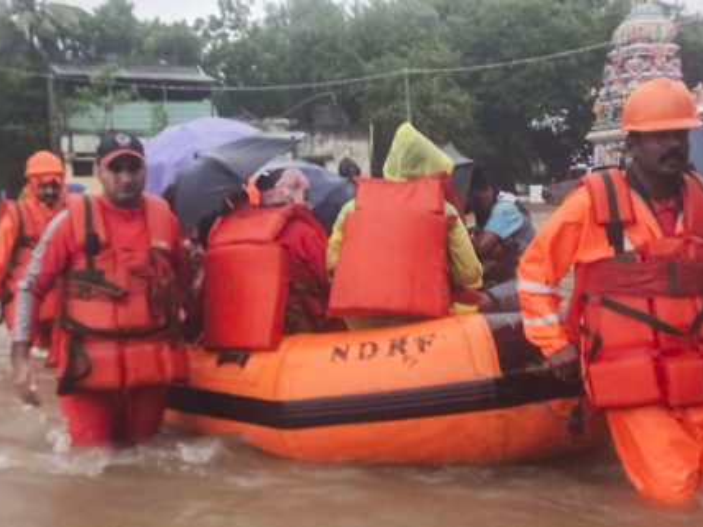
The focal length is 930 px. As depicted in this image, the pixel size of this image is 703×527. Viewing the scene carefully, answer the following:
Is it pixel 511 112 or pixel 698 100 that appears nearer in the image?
pixel 698 100

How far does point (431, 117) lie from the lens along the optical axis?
95.3 ft

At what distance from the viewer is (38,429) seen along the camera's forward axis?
4951mm

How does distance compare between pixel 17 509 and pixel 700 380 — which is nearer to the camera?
pixel 700 380

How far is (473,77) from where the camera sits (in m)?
31.7

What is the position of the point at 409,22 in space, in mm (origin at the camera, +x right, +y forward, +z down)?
(2049, 32911, -8518)

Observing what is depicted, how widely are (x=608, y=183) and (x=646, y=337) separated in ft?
1.76

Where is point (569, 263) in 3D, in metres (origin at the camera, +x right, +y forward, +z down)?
(0.77, 3.32, 0.00)

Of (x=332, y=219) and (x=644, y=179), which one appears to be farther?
(x=332, y=219)

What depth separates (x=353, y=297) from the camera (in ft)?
13.1

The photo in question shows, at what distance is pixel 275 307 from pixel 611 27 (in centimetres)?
3052

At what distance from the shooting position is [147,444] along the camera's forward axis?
4250 millimetres

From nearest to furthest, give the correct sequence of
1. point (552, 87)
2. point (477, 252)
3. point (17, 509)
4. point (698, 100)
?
1. point (17, 509)
2. point (477, 252)
3. point (698, 100)
4. point (552, 87)

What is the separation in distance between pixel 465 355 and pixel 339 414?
0.58 metres

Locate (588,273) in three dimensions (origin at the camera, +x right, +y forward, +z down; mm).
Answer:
(817, 3246, 34)

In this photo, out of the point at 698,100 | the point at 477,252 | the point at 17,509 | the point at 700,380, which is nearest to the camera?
the point at 700,380

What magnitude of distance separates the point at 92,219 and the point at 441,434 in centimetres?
167

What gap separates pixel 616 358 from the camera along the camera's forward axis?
125 inches

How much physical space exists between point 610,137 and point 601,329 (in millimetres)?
22319

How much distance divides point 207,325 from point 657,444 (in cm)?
208

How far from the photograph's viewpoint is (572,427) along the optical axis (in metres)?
3.75

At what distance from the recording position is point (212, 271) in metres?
4.30

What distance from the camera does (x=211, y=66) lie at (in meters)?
34.5
